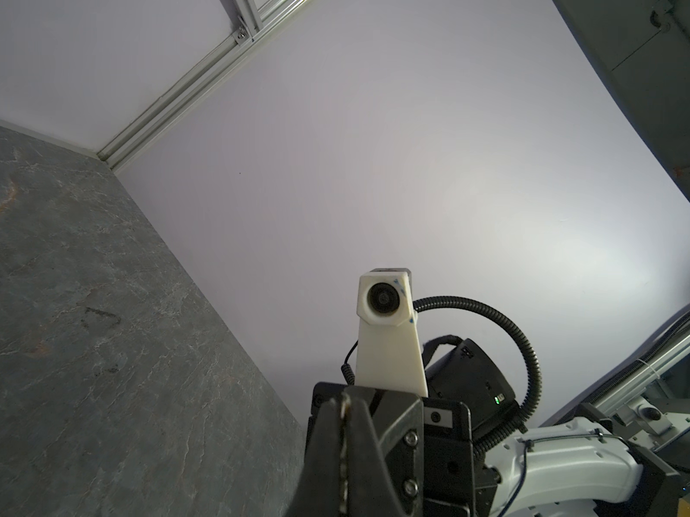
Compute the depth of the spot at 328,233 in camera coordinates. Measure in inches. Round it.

25 inches

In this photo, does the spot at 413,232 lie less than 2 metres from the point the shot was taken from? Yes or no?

Yes

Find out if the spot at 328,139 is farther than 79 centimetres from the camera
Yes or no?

No

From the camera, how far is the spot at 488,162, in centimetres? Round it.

64 centimetres

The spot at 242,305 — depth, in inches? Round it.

25 inches

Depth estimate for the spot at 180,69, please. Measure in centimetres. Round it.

56 centimetres

